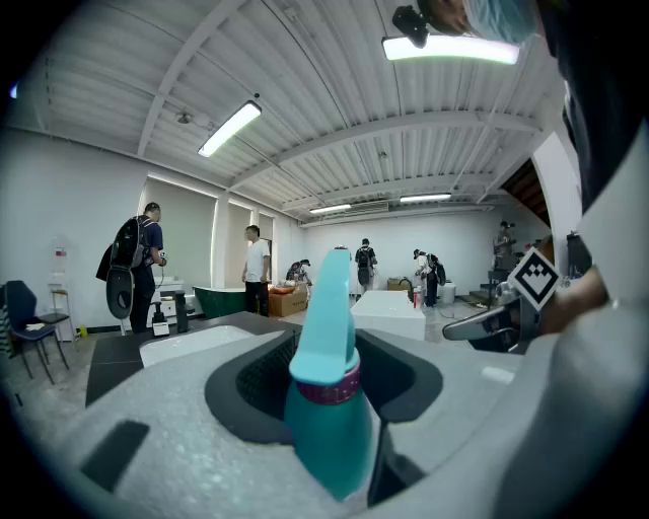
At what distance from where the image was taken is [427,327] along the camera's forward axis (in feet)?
6.92

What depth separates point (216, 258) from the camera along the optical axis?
2.98m

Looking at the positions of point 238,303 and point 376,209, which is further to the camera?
point 376,209

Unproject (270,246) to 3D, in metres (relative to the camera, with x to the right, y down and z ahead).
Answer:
(-1.719, -0.320, 4.665)

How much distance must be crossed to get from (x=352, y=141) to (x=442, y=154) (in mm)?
1770

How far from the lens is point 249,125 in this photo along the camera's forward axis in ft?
5.32

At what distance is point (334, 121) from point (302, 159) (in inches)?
40.09

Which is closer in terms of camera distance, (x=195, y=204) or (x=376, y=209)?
(x=195, y=204)

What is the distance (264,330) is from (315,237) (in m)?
5.16

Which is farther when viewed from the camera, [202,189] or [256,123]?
[202,189]

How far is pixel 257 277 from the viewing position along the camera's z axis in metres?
2.47

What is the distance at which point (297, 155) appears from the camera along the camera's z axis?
2140 mm

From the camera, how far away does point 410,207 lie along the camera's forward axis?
432.4 cm

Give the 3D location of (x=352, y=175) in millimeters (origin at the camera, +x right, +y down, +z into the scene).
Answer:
(598, -1761, 3064)

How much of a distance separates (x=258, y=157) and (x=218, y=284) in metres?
2.75

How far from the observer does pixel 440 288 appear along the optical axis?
3.44 m

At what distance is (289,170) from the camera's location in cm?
286.2
